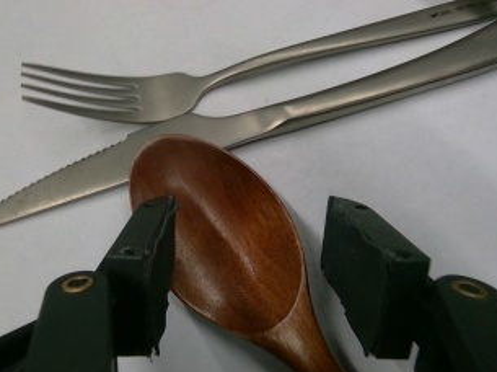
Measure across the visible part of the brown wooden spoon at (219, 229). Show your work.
Physical size ≈ 6.5 cm
Edges: (173, 135), (284, 361)
Size in pixels = sqrt((284 - 173)^2 + (361 - 135)^2) = 252 px
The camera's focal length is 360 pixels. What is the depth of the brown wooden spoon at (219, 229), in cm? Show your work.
Depth = focal length * physical size / size in pixels = 360 * 6.5 / 252 = 9.3 cm
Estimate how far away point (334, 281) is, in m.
0.085
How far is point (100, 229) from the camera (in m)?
0.121
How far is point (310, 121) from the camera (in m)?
0.125
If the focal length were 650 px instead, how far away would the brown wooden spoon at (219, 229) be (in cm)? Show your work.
Depth = focal length * physical size / size in pixels = 650 * 6.5 / 252 = 16.8 cm
